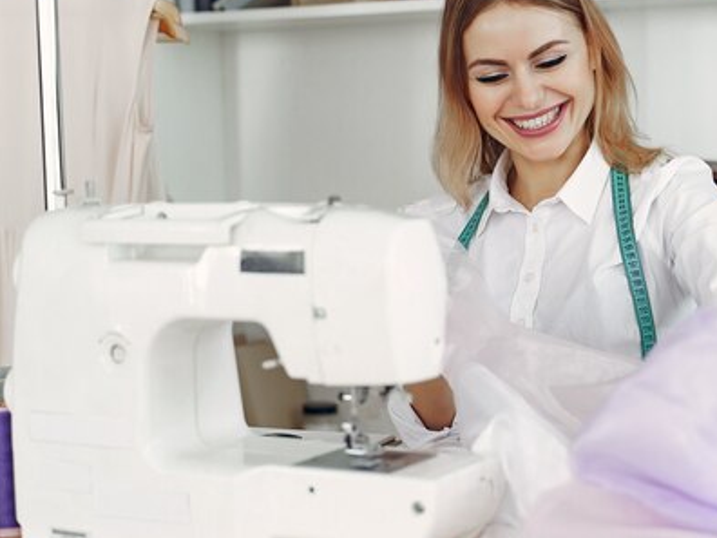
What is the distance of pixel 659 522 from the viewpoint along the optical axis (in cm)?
120

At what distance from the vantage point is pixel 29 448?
157cm

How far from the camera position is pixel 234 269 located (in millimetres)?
1433

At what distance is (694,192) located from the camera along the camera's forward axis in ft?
6.98

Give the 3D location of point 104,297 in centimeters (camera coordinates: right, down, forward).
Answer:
(-26, 3, 150)

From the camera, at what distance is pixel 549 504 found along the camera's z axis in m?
1.25

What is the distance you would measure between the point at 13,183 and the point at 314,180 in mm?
1060

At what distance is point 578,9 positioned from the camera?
87.5 inches

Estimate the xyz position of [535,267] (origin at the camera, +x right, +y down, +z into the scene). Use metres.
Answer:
(0.28, 0.00, 2.29)

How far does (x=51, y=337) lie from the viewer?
5.05 ft

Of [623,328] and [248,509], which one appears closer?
[248,509]

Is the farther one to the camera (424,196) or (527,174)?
(424,196)

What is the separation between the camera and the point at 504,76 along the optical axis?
222cm

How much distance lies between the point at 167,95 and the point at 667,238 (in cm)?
178

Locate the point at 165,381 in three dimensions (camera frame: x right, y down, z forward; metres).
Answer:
(-0.20, 0.11, 1.51)

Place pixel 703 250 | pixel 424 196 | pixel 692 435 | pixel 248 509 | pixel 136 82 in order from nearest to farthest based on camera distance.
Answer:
pixel 692 435, pixel 248 509, pixel 703 250, pixel 136 82, pixel 424 196

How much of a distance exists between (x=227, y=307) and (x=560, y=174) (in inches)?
39.2

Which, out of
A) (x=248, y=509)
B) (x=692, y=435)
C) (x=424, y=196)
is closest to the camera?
(x=692, y=435)

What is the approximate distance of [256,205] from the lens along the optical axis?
1.50m

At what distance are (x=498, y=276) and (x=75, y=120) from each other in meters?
0.99

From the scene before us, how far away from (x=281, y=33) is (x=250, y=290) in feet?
7.81

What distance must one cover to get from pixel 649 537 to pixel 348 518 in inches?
12.4

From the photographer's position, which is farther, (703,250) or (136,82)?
(136,82)
